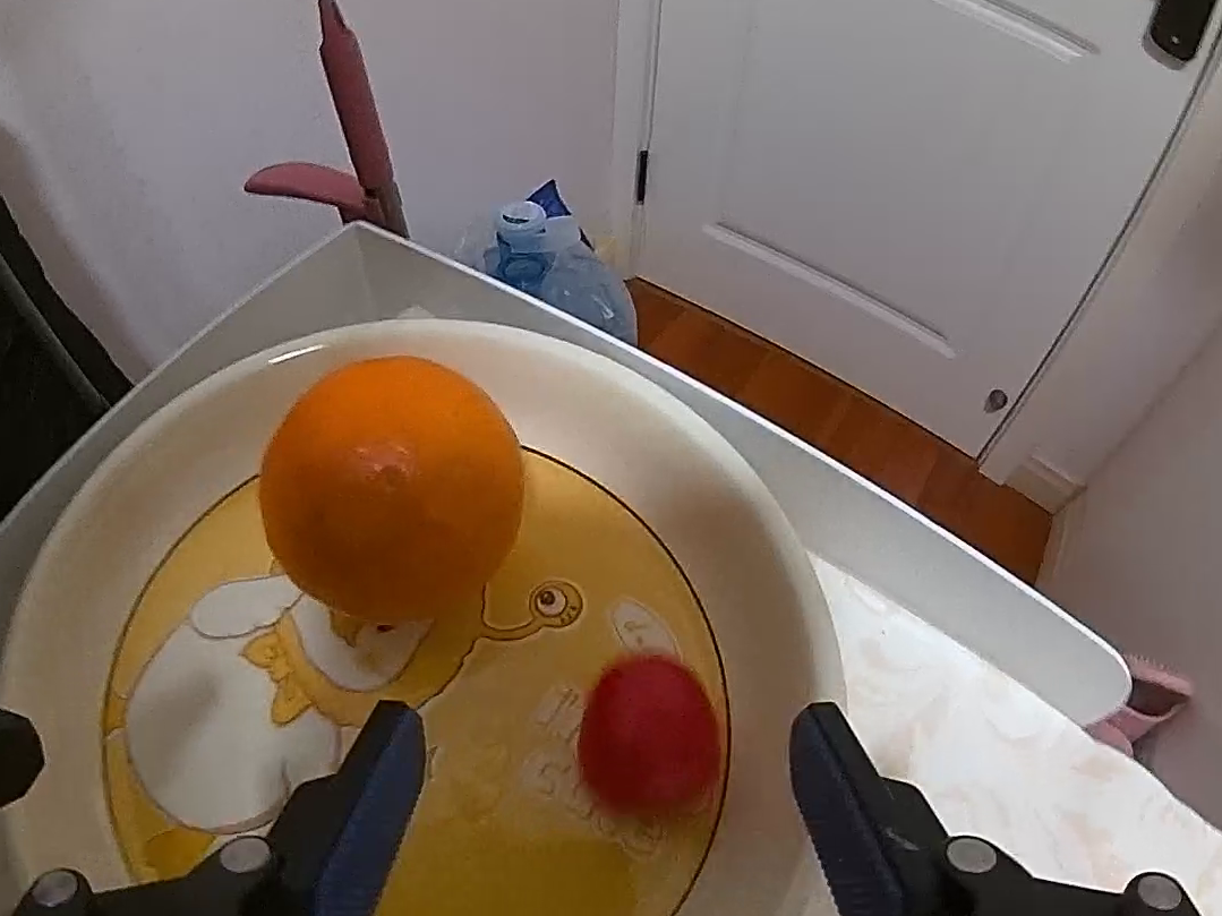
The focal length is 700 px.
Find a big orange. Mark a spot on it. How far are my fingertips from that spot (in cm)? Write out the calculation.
Where the fingertips would meet: at (607, 732), depth ≈ 12.9 cm
Big orange: at (393, 486), depth ≈ 13.4 cm
Ahead = object depth - fingertip depth = 13.4 - 12.9 = 0.5 cm
Right of the fingertips ≈ -4.2 cm
Down from the fingertips ≈ -4.7 cm
Straight-line distance = √(ahead² + right² + down²) = √(0.5² + (-4.2)² + (-4.7)²) = 6.3 cm
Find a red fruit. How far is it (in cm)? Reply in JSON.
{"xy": [651, 733], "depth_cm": 13.4}
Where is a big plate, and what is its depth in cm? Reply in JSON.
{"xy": [782, 548], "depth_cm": 15.1}
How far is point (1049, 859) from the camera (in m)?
0.142
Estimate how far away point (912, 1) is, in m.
0.620
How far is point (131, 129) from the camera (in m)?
0.423
